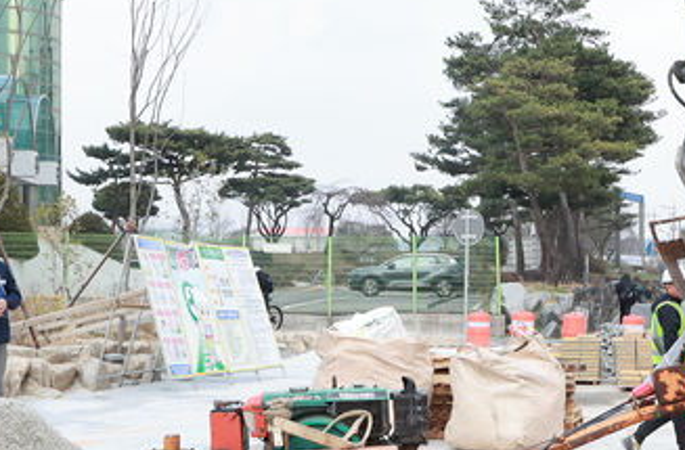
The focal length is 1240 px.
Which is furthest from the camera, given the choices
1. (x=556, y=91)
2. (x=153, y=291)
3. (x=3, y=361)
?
(x=556, y=91)

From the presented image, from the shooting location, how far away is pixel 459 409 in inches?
481

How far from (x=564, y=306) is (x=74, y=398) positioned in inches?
913

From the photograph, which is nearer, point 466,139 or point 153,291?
point 153,291

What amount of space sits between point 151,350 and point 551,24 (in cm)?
3127

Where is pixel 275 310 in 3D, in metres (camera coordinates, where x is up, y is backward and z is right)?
(-2.03, -29.44, -1.56)

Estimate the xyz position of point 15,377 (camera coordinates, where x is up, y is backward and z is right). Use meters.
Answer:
(-1.88, -15.51, -3.98)

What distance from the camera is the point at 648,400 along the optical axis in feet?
18.5

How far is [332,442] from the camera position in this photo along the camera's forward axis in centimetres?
586

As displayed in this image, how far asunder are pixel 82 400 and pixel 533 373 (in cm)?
618

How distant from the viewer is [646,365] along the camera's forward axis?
20.2m

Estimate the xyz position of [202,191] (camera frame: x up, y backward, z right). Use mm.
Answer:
(1207, -47223, -5178)

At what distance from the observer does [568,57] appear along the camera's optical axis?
144 feet

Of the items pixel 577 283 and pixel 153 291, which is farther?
pixel 577 283

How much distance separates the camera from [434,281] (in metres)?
33.3

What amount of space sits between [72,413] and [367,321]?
14.7 ft

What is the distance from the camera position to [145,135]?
48.3 m

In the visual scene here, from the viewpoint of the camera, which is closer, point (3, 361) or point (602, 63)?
point (3, 361)

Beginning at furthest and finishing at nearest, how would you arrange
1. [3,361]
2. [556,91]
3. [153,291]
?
[556,91], [153,291], [3,361]

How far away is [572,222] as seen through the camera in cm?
4605

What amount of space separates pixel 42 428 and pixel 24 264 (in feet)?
97.0

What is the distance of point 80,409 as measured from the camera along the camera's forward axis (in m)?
14.7

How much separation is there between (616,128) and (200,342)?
98.0ft
